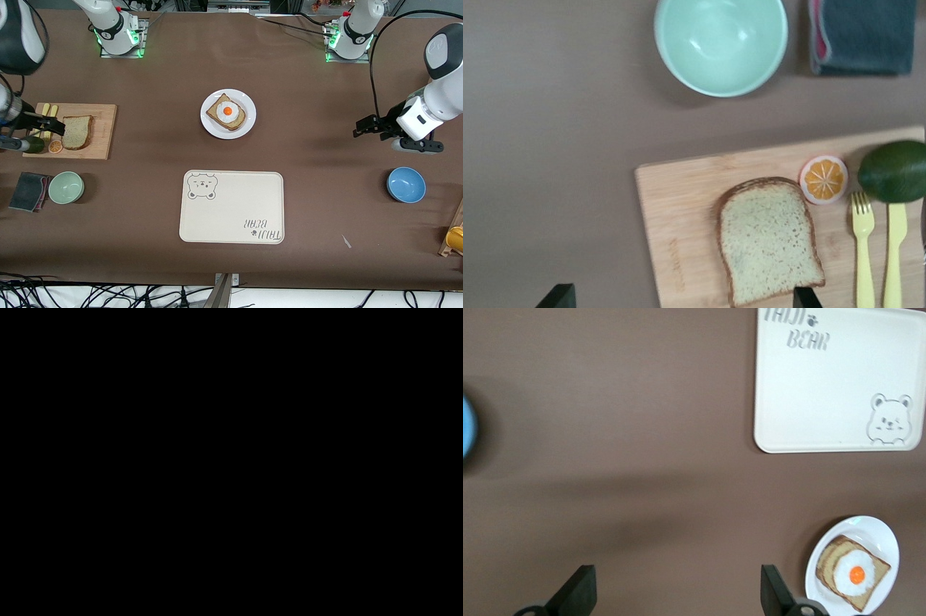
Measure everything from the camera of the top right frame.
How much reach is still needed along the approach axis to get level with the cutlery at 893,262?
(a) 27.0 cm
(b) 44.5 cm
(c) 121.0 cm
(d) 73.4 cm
a
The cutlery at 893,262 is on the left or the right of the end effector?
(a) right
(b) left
a
